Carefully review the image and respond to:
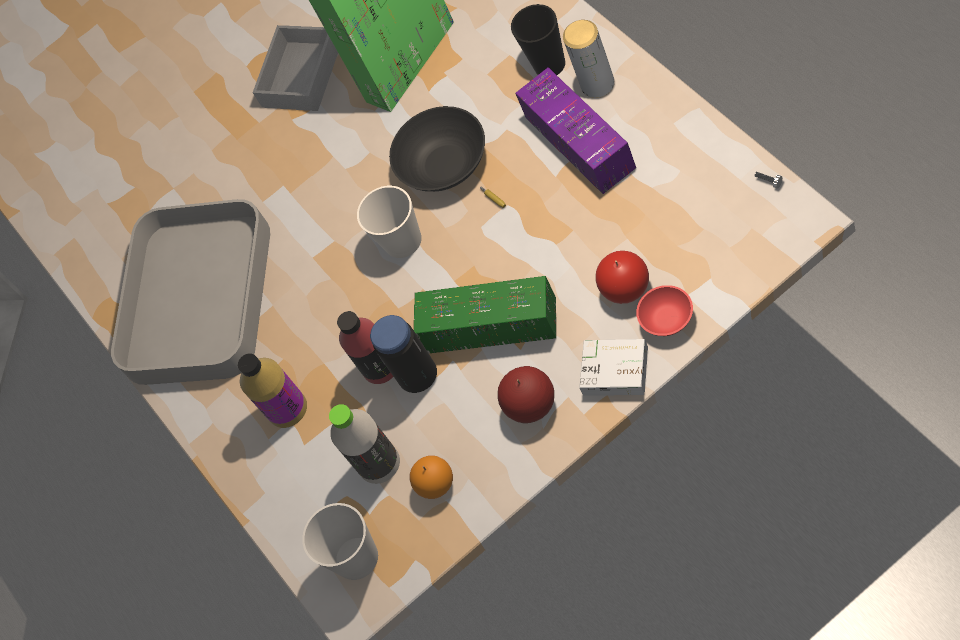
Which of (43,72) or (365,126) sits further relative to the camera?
(43,72)

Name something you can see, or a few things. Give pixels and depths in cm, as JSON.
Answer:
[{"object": "box", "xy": [576, 130], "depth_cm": 245.9}]

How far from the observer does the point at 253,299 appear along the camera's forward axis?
8.278 ft

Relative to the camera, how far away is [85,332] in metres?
3.491

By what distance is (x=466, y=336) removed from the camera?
238.1cm

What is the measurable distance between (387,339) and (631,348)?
33.8 centimetres

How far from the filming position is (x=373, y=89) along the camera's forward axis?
261.7cm

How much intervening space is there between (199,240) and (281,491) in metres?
0.475

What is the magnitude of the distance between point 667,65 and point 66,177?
127.6cm

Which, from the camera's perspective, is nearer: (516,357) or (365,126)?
(516,357)

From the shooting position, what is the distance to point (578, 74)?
8.265 ft

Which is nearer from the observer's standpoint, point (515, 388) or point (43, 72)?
point (515, 388)

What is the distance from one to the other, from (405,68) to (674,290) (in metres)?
0.610

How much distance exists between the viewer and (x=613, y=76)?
8.395 feet

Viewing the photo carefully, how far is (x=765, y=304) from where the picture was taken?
7.677ft

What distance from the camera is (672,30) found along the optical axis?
345.0cm

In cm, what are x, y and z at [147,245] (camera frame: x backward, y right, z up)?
(-266.1, -53.0, 11.9)

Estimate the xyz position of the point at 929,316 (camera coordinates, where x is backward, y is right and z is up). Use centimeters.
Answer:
(-299.6, 80.7, 0.6)
